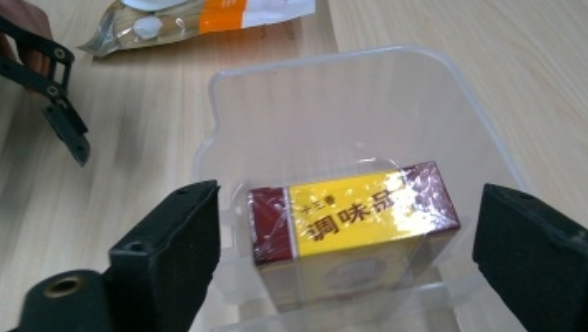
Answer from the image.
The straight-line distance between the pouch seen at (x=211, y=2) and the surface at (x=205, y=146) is 177mm.
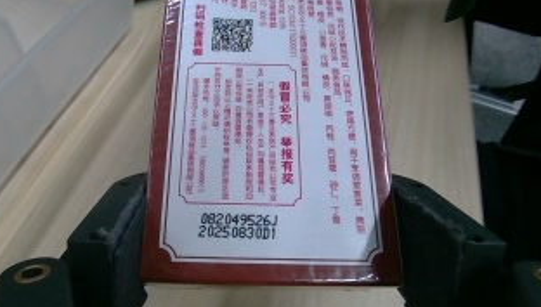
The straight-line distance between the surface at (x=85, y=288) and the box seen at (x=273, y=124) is 51mm.
